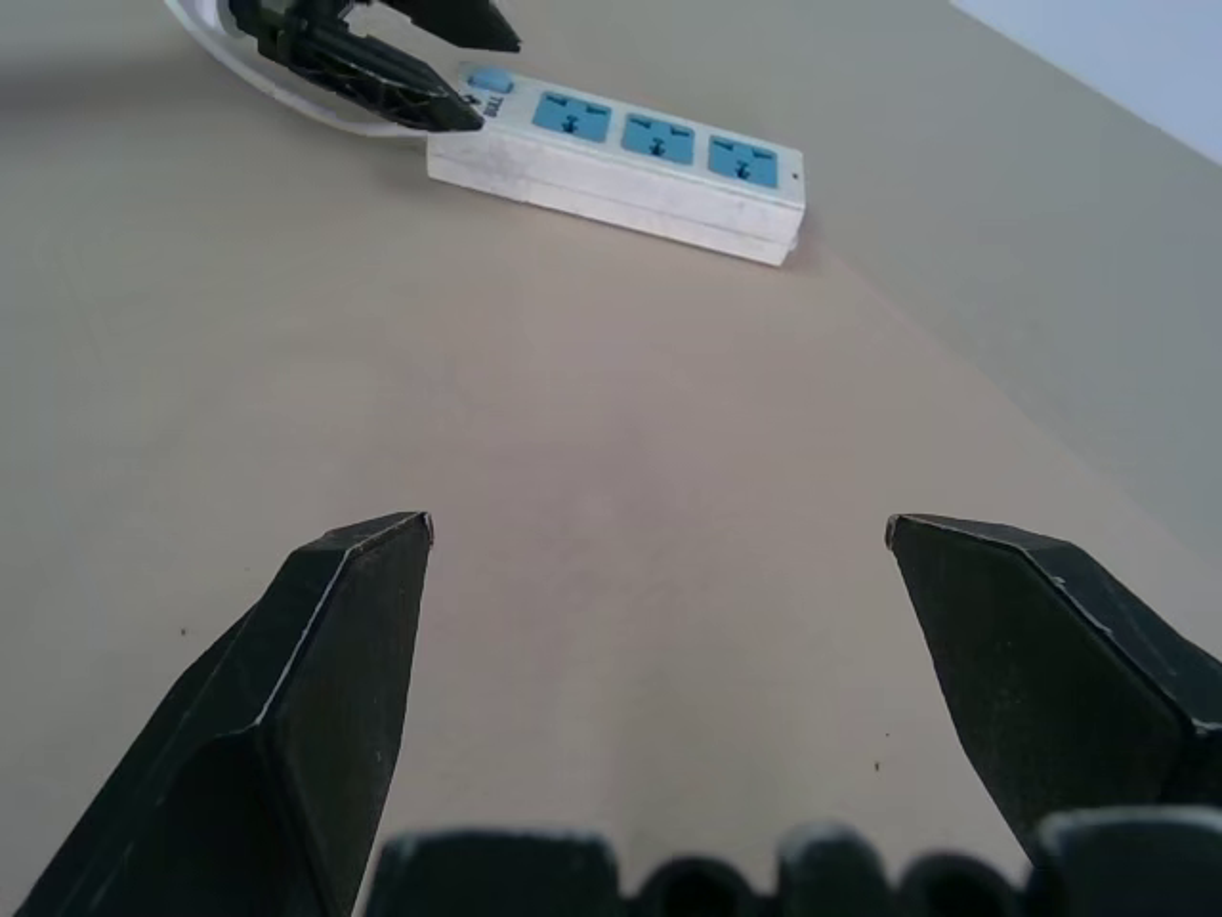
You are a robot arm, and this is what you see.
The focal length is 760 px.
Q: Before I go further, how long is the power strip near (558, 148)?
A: About 15.2 centimeters.
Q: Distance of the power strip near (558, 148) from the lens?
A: About 33.8 centimeters.
